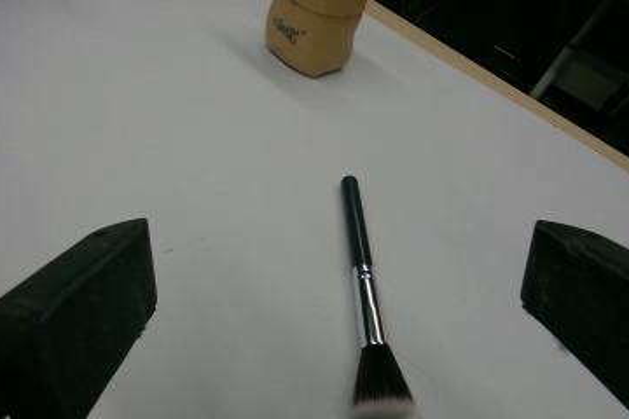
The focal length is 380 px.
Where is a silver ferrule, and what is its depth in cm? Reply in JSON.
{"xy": [366, 294], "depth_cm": 20.3}
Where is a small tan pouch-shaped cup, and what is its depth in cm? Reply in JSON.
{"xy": [311, 25], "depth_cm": 31.5}
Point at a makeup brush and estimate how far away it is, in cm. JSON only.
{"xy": [383, 400], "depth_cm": 16.1}
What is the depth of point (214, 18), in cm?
38.8
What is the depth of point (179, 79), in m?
0.307
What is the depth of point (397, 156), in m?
0.303
